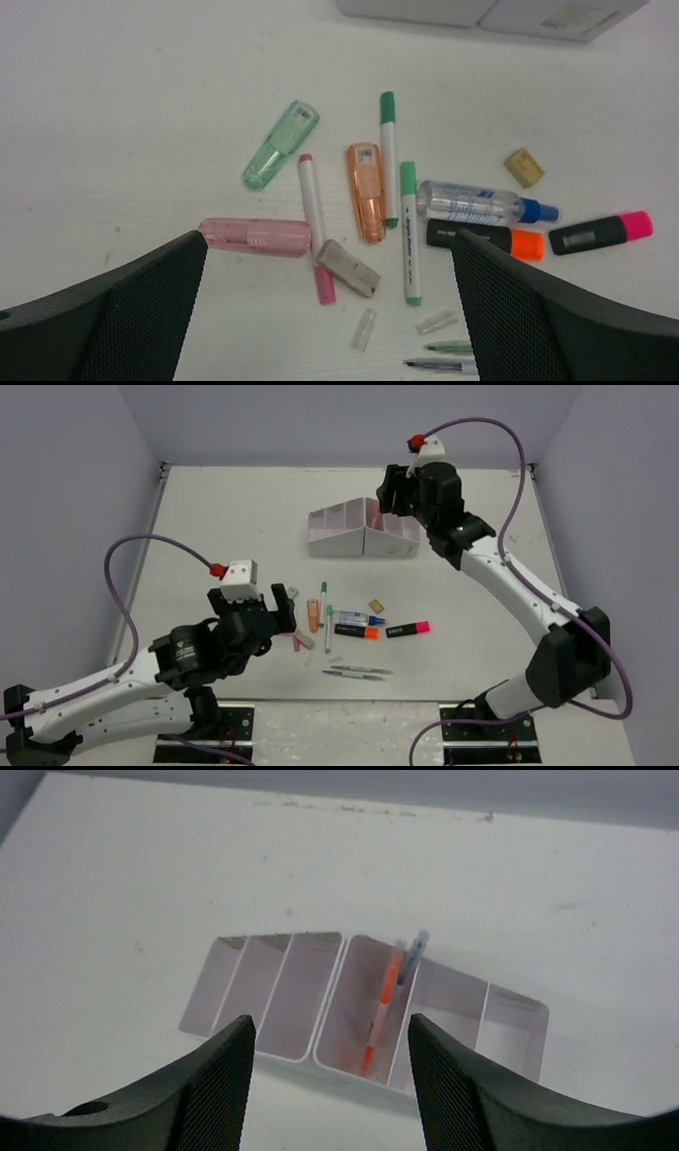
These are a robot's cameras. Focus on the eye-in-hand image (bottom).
To grab the blue-grey pen @ <413, 956>, do I steer left or right? Answer in JSON.
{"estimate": "right"}
For the orange pen @ <379, 1012>, what's the left/right correction for the gripper, in millimeters? Answer in JSON. Positive means right.
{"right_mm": 33}
How far is the white organiser @ <281, 1007> displaced sideways from the gripper fingers, in millimeters? Answer in JSON. Positive means right.
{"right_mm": -37}
how far do I still have to push forward to be even with the blue-grey pen @ <413, 956>
(Unit: millimeters) Answer in JSON.
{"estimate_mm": 118}
In the direction the gripper is pointing, how far off is the white organiser @ <281, 1007>, in millimeters? Answer in JSON.
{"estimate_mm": 96}
How far away along the pointing direction is the orange pen @ <379, 1012> from the gripper fingertips, in millimeters? Answer in JSON.
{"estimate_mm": 91}
